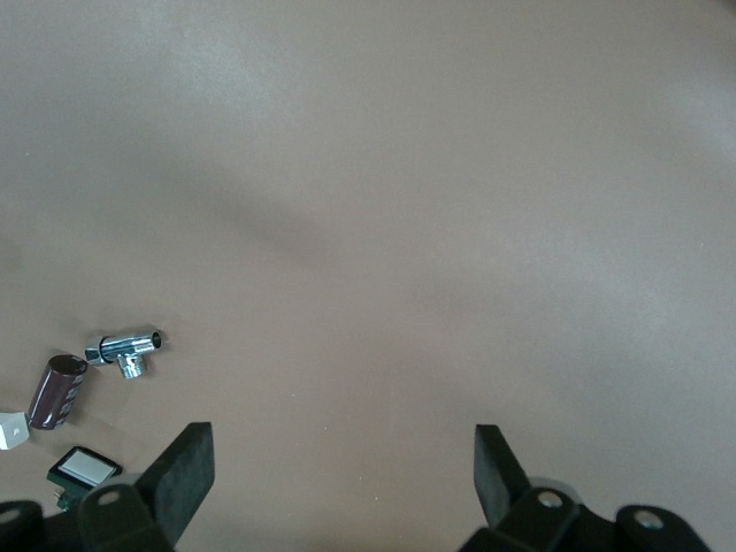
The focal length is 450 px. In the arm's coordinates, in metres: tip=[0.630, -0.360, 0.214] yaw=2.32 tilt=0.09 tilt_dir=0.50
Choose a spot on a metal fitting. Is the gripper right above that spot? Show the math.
Metal fitting: pixel (127, 350)
Where the gripper would land: (364, 309)
Error right in the image ≈ -0.201 m
Error up in the image ≈ -0.029 m
Image right, in the arm's axes = (cos(yaw), sin(yaw)) = (cos(2.32), sin(2.32)) = (-0.681, 0.732)
Image up, in the arm's axes = (-sin(yaw), cos(yaw)) = (-0.732, -0.681)
Move = error right × image right + error up × image up = -0.201 × (-0.681, 0.732) + (-0.029) × (-0.732, -0.681) = (0.158, -0.127) m
Goal = tip + move = (0.630, -0.360) + (0.158, -0.127) = (0.788, -0.487) m
Length of the move = √(0.158² + (-0.127)²) = 0.203 m
Lined up (within 0.02 m)? 0.203 ≥ 0.02, so no
